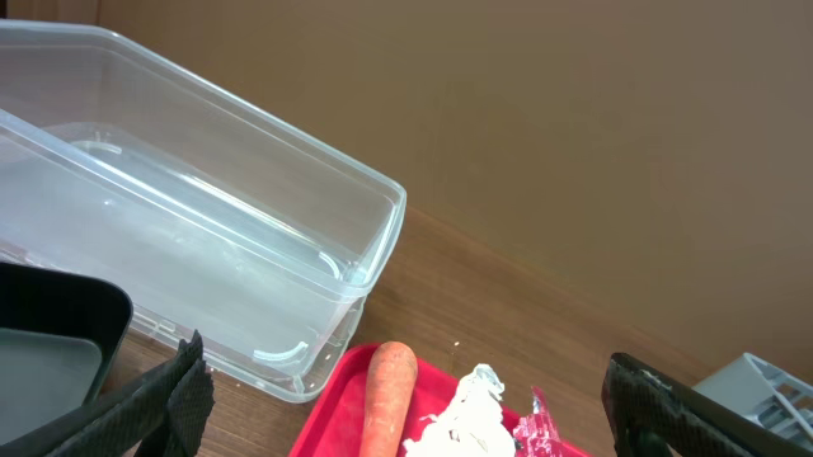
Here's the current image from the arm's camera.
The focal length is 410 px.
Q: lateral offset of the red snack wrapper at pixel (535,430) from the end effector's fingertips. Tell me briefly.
Around 0.100m right.
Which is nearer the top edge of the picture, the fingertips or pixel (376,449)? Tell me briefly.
The fingertips are nearer the top of the picture than pixel (376,449).
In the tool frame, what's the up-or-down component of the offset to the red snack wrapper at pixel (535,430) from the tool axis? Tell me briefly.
0.209m down relative to the gripper axis.
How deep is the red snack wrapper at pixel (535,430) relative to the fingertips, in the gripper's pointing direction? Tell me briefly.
Around 0.147m to go.
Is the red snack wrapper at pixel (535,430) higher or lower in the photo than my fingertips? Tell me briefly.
In the photo, the red snack wrapper at pixel (535,430) appears lower than the fingertips.
